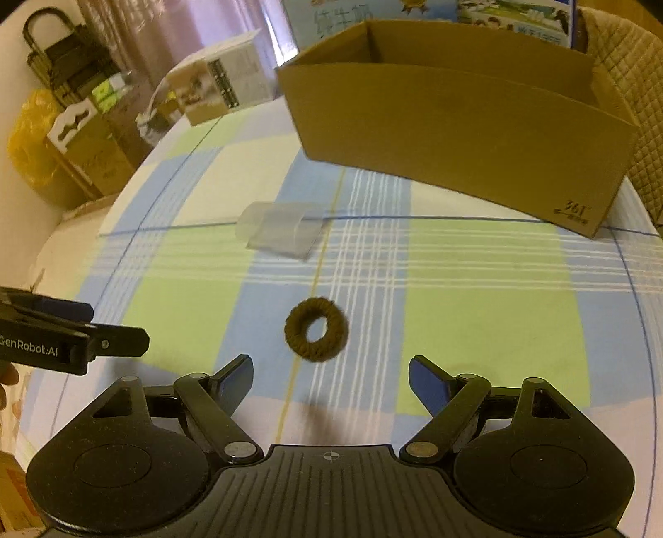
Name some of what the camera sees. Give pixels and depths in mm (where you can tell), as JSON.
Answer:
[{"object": "brown fuzzy hair tie", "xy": [316, 329]}, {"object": "open cardboard box", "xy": [456, 119], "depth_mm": 213}]

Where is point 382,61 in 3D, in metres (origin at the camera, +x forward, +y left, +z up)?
(0.379, -0.078, 0.345)

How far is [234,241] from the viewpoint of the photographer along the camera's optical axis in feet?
1.035

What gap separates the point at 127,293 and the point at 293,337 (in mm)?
233

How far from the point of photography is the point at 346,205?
306 mm

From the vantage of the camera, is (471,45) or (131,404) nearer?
(131,404)

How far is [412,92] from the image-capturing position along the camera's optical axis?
0.213m

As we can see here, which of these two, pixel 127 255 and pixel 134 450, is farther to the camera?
pixel 127 255

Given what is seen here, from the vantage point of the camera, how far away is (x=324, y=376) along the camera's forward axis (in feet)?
0.711

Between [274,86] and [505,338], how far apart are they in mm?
587

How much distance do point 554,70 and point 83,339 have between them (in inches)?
20.52

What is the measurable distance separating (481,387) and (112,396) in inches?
4.32

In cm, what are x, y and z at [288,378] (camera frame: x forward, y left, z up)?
(22.2, 3.2, -6.9)

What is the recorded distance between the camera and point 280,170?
363 millimetres

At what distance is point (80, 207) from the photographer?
1113 mm

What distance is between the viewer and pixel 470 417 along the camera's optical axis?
7.0 centimetres

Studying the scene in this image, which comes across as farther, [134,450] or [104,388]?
[104,388]

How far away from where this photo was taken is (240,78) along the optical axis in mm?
450
